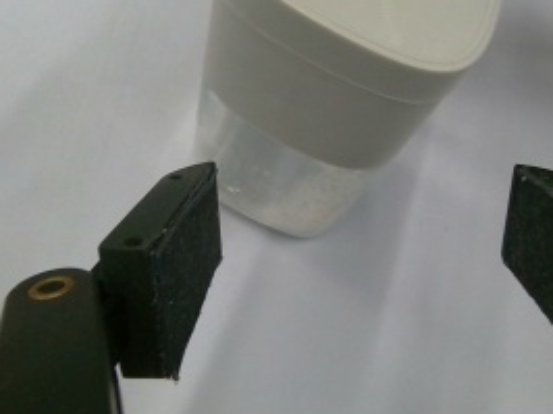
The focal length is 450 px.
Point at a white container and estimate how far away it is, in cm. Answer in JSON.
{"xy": [352, 17], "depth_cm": 10.9}
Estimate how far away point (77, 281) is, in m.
0.070
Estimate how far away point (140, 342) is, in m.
0.073
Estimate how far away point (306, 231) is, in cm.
19.4
